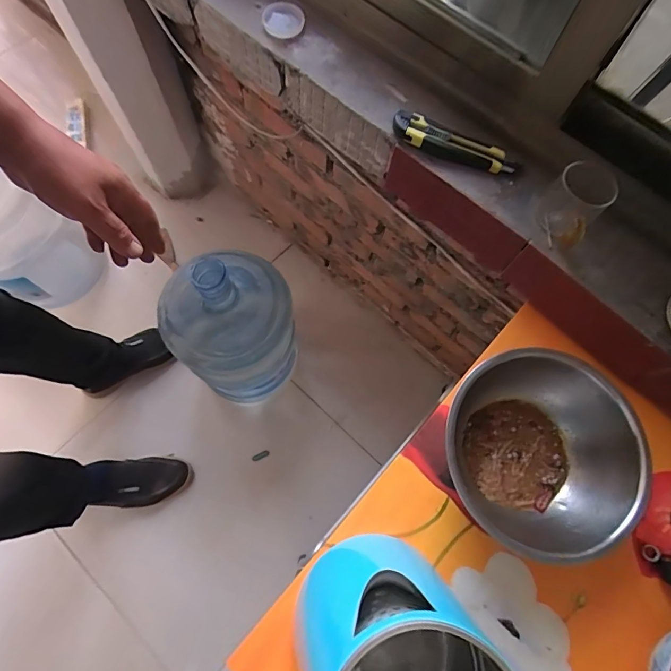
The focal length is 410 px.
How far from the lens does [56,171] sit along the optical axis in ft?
1.12

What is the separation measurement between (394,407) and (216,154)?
2.771 ft

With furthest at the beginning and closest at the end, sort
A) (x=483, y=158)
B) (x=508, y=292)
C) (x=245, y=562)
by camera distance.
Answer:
(x=245, y=562) → (x=508, y=292) → (x=483, y=158)

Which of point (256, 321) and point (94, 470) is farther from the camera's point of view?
point (94, 470)

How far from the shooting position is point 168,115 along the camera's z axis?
962 mm

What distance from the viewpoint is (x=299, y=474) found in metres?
0.96

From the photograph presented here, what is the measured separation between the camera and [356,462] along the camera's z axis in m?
0.97

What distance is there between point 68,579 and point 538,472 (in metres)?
0.97

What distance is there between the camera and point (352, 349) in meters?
1.10

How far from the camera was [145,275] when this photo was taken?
115.0cm

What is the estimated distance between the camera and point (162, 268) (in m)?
1.15

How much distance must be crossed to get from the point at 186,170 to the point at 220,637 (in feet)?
3.72

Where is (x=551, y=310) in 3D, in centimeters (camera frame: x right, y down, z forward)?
(27.6, -3.2, 52.6)

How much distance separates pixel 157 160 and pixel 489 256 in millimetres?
960

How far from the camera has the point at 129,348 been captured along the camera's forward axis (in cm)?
99.2

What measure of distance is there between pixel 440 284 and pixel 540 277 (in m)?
0.31

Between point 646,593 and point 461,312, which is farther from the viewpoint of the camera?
point 461,312

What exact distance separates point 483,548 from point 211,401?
0.74m

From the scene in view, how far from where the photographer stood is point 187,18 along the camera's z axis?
65.4 cm

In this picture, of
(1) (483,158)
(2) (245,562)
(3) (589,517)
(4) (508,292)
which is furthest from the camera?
(2) (245,562)

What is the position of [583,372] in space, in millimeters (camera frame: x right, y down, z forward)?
(263, 40, 436)

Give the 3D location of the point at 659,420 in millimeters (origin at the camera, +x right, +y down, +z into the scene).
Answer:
(394, 103, 499)

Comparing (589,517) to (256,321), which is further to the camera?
(256,321)
